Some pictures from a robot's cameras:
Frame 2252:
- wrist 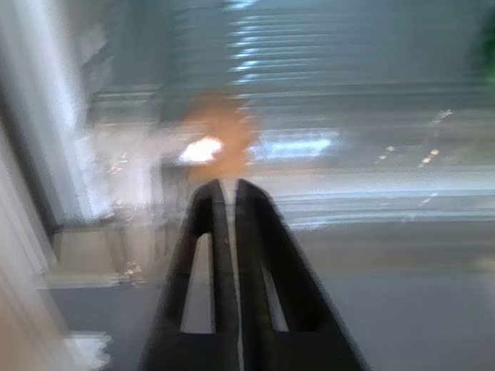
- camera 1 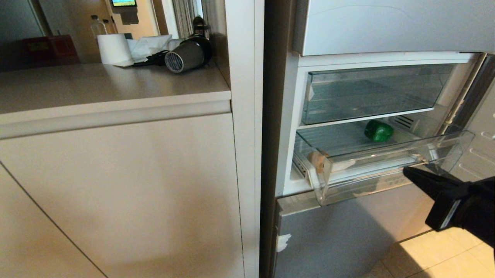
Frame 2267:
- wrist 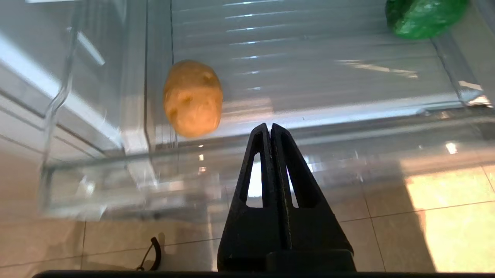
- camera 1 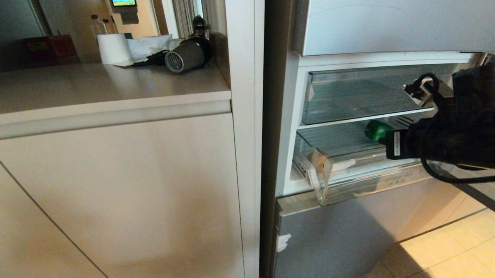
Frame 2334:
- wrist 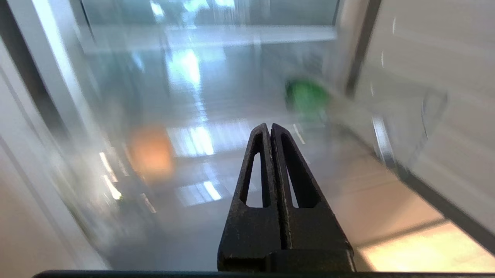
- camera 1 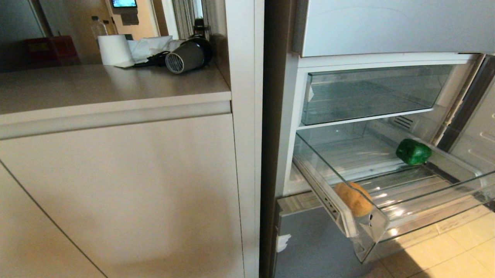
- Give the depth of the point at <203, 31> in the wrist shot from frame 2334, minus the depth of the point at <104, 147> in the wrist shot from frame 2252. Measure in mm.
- 71 mm
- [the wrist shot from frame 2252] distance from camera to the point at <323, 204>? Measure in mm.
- 425 mm
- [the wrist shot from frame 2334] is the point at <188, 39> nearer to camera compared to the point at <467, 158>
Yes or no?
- no
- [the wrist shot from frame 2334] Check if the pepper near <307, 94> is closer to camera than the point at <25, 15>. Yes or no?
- no
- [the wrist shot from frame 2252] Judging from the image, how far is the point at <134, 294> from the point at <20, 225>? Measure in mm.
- 154 mm
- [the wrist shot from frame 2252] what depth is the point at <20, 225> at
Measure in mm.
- 443 mm
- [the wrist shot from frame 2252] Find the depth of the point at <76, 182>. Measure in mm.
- 380 mm
